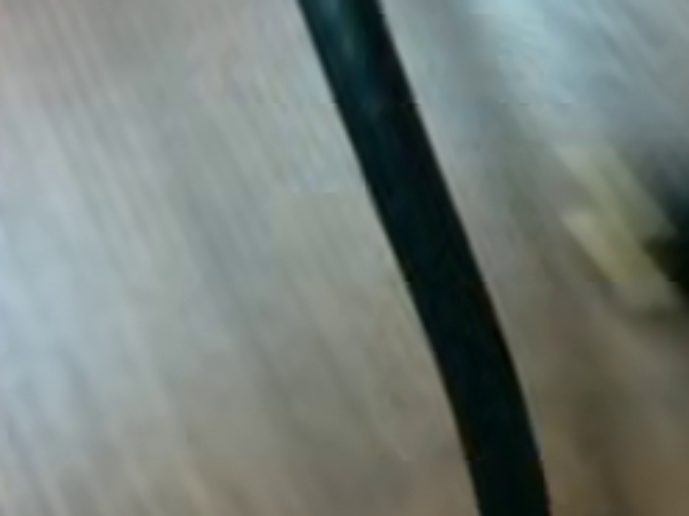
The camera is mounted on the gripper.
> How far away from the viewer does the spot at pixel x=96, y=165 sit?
12.3 cm, roughly.
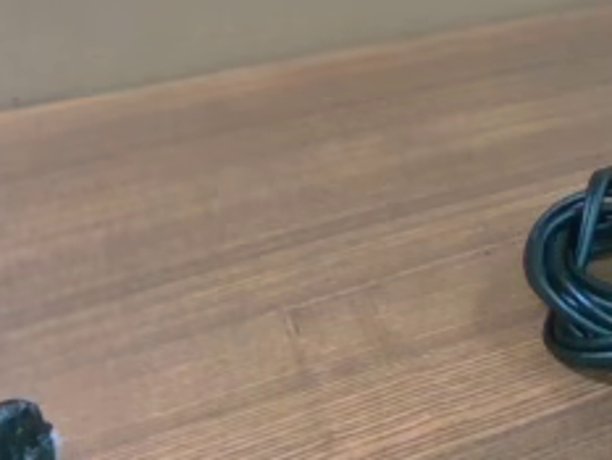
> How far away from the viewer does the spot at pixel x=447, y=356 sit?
36.4 cm, roughly.
